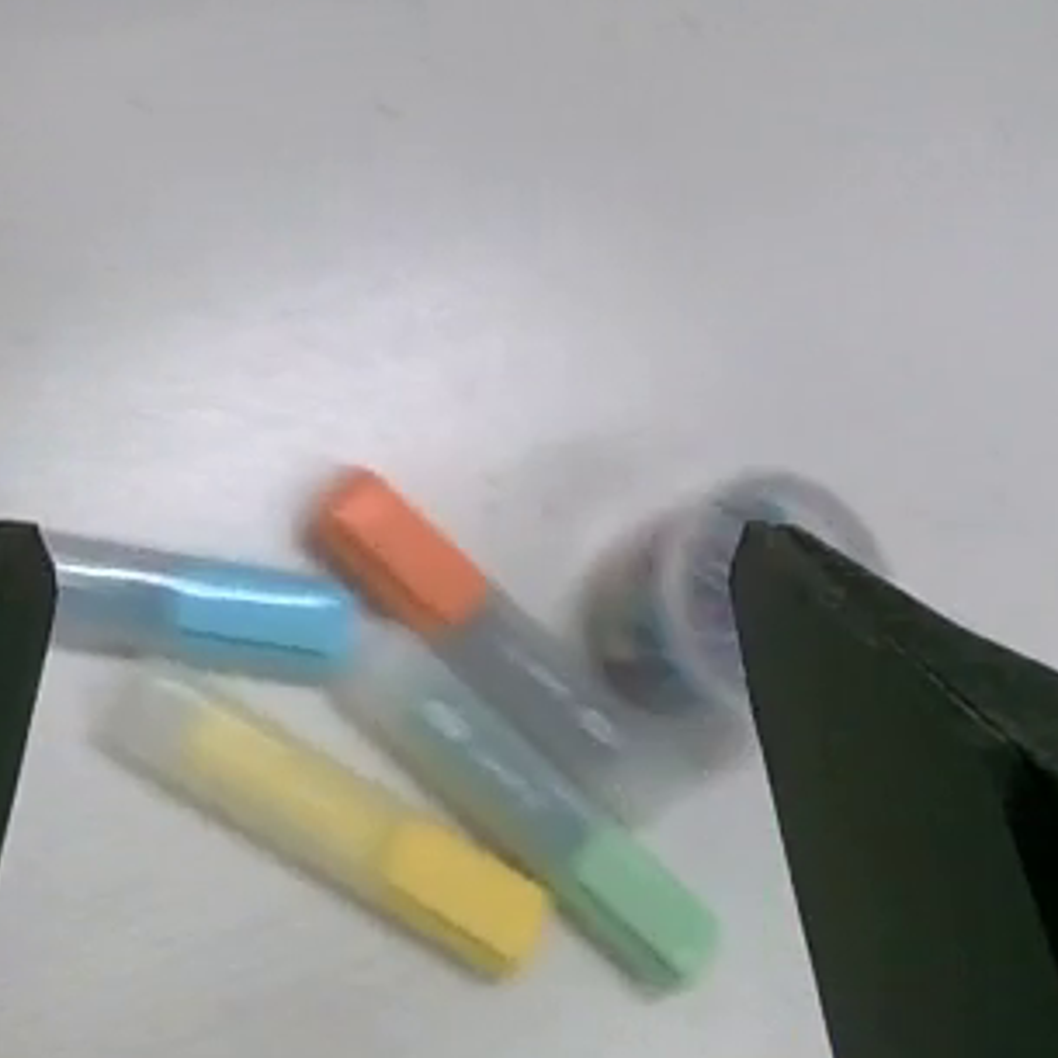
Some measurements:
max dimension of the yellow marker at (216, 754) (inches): 4.5
